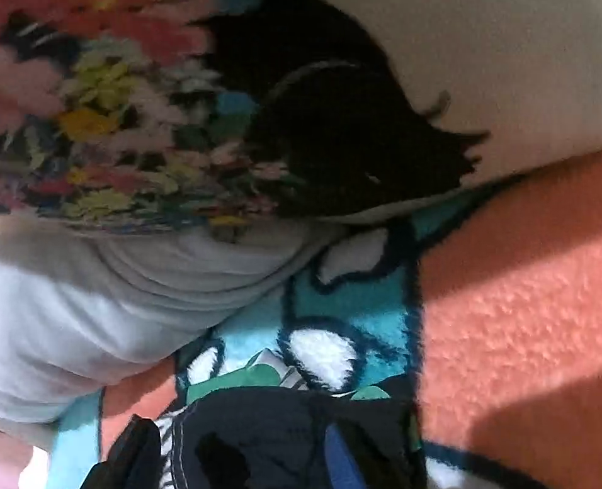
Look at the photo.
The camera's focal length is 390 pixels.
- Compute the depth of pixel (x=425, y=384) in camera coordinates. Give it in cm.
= 12.2
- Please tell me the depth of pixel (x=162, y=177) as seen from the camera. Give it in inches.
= 3.8
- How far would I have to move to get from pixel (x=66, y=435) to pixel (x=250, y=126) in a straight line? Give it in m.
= 0.411
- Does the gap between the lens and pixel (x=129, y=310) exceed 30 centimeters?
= No.
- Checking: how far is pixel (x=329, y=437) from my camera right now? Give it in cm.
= 10.4
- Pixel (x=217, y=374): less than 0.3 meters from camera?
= Yes.
